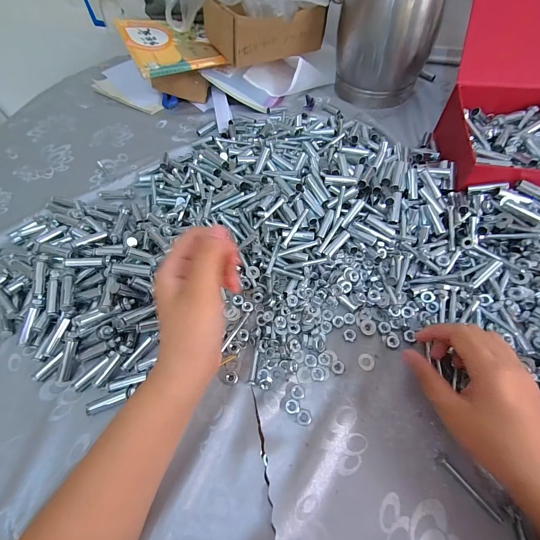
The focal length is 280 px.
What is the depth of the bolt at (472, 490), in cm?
23.1
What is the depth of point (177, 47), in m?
0.507
